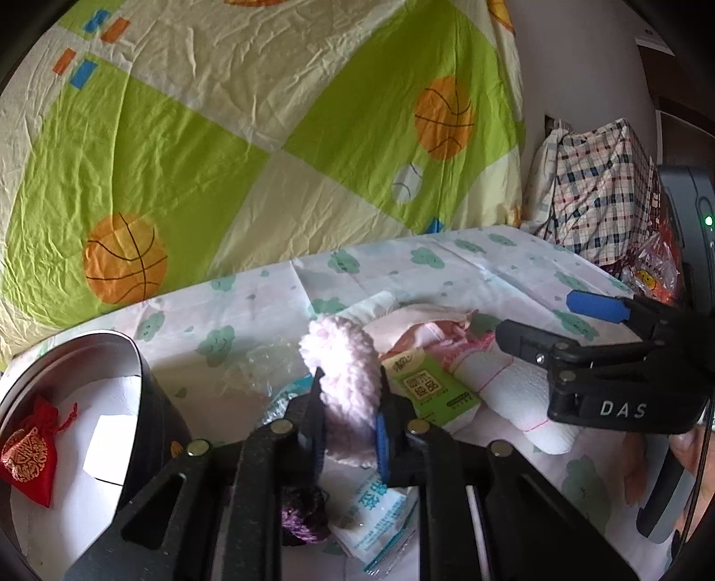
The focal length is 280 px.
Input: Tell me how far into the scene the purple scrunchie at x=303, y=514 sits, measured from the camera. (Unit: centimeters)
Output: 8.9 centimeters.
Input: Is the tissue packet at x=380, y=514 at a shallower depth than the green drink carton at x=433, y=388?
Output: Yes.
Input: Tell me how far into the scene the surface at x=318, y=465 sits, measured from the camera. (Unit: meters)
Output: 0.072 meters.
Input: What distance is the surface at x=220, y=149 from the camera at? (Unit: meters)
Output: 0.275 meters.
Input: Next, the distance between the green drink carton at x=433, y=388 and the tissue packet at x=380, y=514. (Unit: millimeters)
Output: 88 millimeters.
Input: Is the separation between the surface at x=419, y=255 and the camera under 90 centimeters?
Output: Yes.
